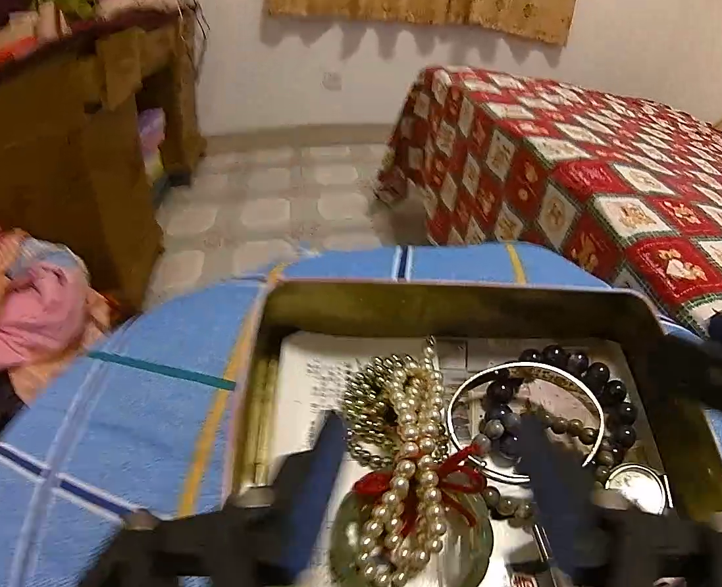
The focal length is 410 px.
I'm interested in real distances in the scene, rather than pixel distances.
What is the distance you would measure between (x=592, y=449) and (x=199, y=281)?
1222 millimetres

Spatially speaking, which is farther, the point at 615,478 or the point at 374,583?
the point at 615,478

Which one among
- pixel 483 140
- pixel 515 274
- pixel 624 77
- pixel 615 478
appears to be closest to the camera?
pixel 615 478

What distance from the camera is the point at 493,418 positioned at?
0.177 metres

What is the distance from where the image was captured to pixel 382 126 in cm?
199.1

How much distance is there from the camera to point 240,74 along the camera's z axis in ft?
5.587

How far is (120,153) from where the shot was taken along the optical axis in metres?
0.888

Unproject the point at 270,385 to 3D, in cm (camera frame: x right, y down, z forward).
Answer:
(-4.4, 4.2, 18.5)

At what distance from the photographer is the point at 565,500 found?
0.229 ft

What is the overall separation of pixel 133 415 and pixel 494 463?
179 mm

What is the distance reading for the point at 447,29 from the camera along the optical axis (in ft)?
5.484

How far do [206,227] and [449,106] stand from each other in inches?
38.30

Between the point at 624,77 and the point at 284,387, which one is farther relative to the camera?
the point at 624,77

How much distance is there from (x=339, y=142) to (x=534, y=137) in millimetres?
1591

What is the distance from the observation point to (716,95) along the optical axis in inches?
57.82

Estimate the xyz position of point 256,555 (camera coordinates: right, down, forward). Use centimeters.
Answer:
(-2.2, 4.9, 6.4)

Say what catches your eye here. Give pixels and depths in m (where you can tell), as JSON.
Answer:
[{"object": "dark bead bracelet", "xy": [614, 389]}, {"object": "red ribbon", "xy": [459, 471], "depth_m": 0.141}, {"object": "tin", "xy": [446, 305], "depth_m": 0.197}, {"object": "silver bangle", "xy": [561, 382]}, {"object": "green bangle", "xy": [479, 553]}, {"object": "pearls", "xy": [410, 487], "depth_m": 0.137}]

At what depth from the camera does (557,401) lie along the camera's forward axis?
18.9 centimetres
